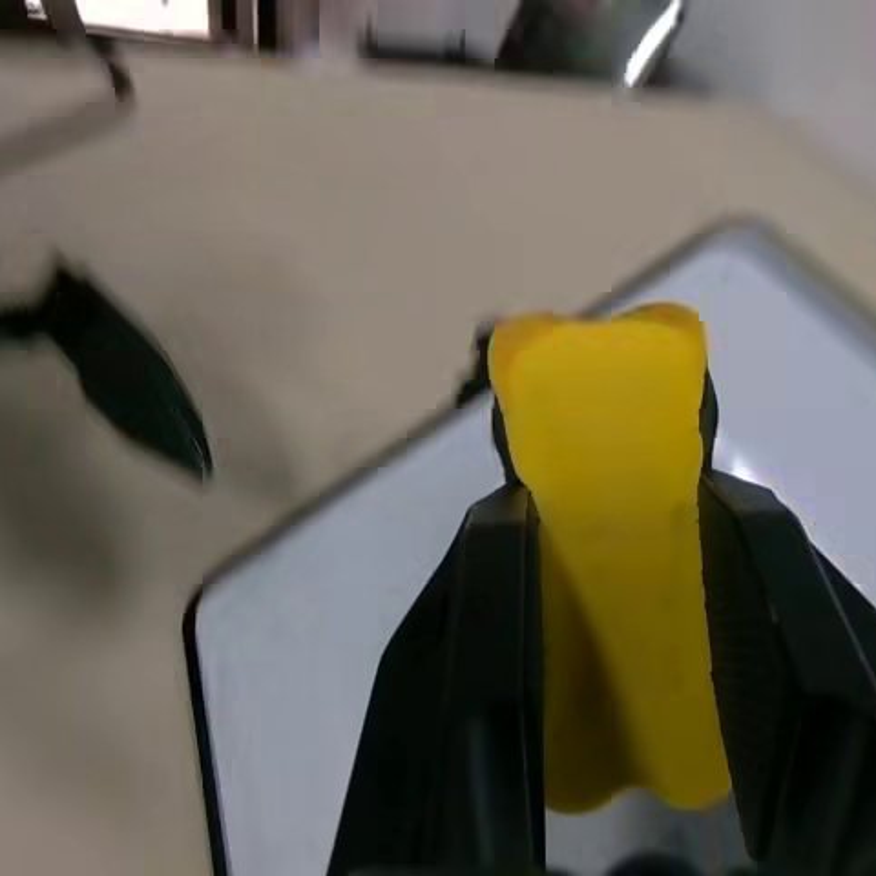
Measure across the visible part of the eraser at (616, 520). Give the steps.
Actual size: about 6.2 cm
Endpoints: (593, 320), (649, 791)
Size in the image = sqrt((649 - 593)^2 + (791 - 320)^2) = 474 px
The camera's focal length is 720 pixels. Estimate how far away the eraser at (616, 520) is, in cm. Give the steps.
Depth = focal length * actual size / size in the image = 720 * 6.2 / 474 = 9.4 cm
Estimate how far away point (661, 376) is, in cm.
9.5
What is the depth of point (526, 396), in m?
0.095
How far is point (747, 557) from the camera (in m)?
0.074
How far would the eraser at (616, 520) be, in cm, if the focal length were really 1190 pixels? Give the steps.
Depth = focal length * actual size / size in the image = 1190 * 6.2 / 474 = 15.6 cm
